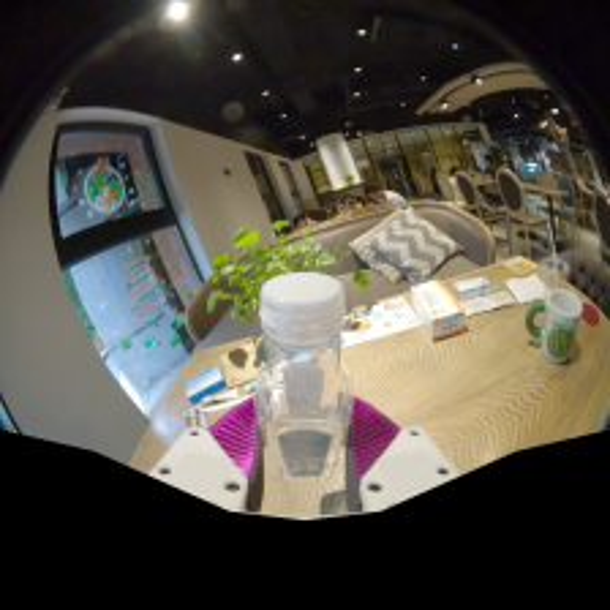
Estimate the camera's range to the spot at pixel 475,328.
A: 0.55 m B: 0.38 m
Answer: B
Checking: how far is the spot at pixel 178,268 from my camera right now?
A: 2.96 m B: 1.60 m
Answer: B
Does the gap between the lens and the spot at pixel 374,262 exceed 0.9 m?
A: Yes B: No
Answer: A
The spot at pixel 178,260 is how far from the spot at pixel 475,328?
A: 1.24 m B: 1.84 m C: 2.73 m
Answer: B
Quick sanity check: the spot at pixel 178,260 more than 1.1 m out from the camera?
A: No B: Yes
Answer: B
depth of the spot at pixel 456,330
A: 0.39 m B: 0.76 m
Answer: A
camera to the spot at pixel 238,140 distance pls
A: 2.95 m B: 5.94 m
Answer: A
what is distance of the spot at pixel 366,205 to the camera
A: 1.53 m B: 2.74 m C: 4.92 m
Answer: B
